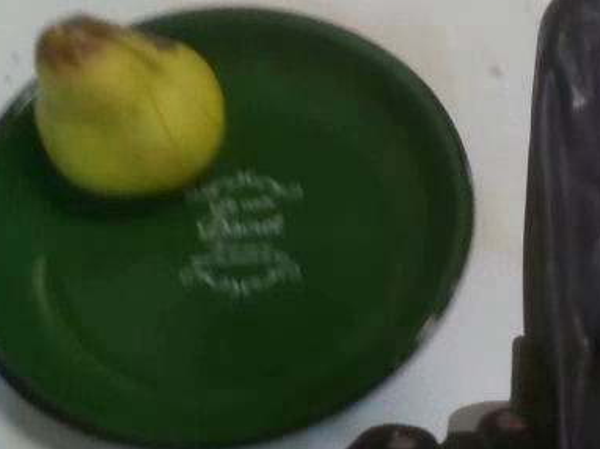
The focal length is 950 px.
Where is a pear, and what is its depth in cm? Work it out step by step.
Location: (128, 109)
Endpoints: (126, 197), (131, 29)
Size in the image = √((131 − 126)² + (197 − 29)²) = 168 px
Actual size ≈ 7.6 cm
Depth = focal length × actual size ÷ size in the image = 950 × 7.6 ÷ 168 = 43.0 cm
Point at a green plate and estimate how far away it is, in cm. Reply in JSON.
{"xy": [219, 313], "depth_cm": 42.7}
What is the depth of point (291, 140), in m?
0.469
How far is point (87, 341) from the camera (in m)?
0.413
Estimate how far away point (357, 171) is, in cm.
46.2
